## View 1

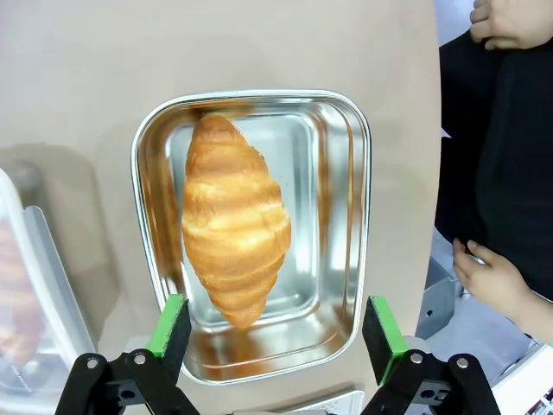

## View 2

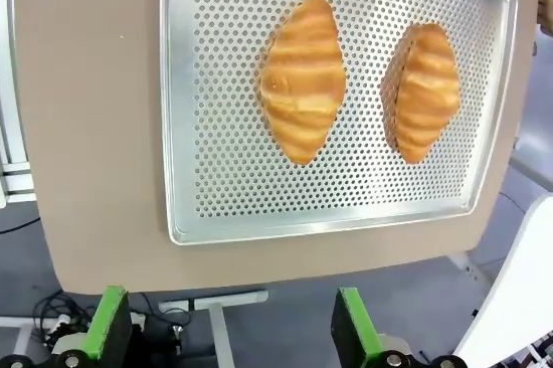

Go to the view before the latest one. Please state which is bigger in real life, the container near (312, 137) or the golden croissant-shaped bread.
The container.

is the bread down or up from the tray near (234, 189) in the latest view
Up.

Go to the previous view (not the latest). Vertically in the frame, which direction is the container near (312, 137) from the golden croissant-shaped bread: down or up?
Up.

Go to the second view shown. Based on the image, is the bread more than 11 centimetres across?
No.

